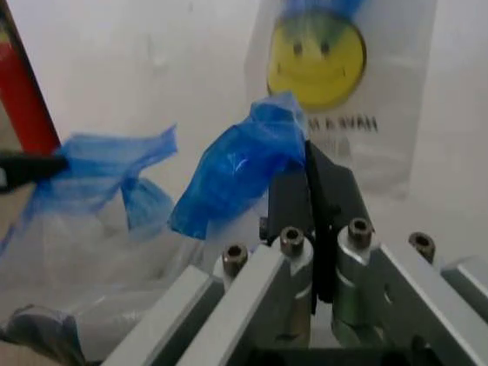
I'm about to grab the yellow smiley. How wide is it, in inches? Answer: The span of the yellow smiley from edge to edge is 5.5 inches.
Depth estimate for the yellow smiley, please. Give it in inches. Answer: The z-distance from the camera to the yellow smiley is 15.9 inches.
